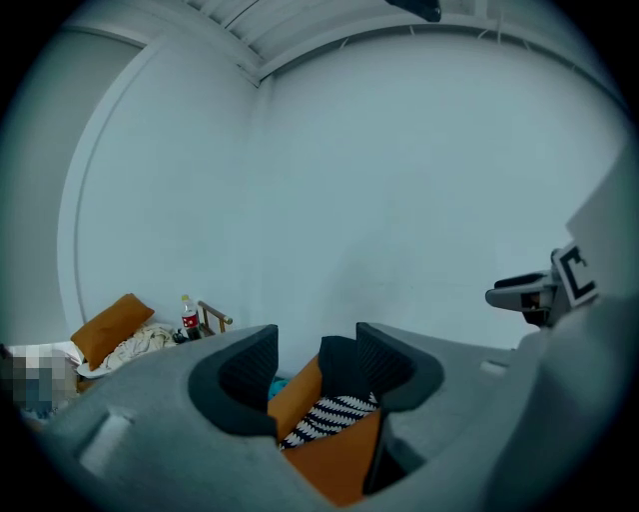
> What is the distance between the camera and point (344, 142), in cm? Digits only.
66.8
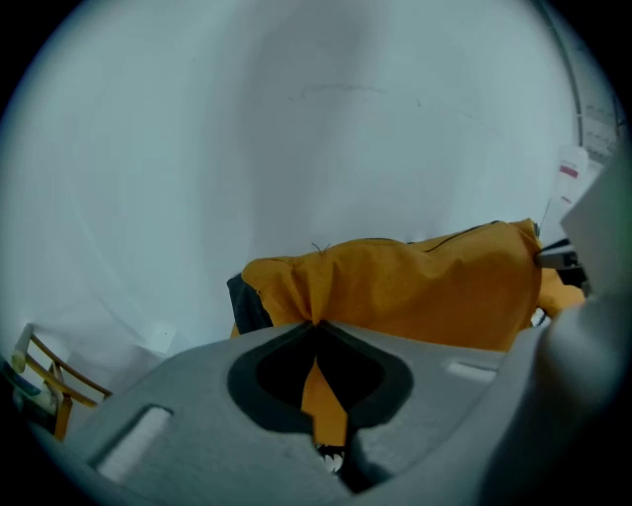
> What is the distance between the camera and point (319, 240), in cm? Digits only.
28.2
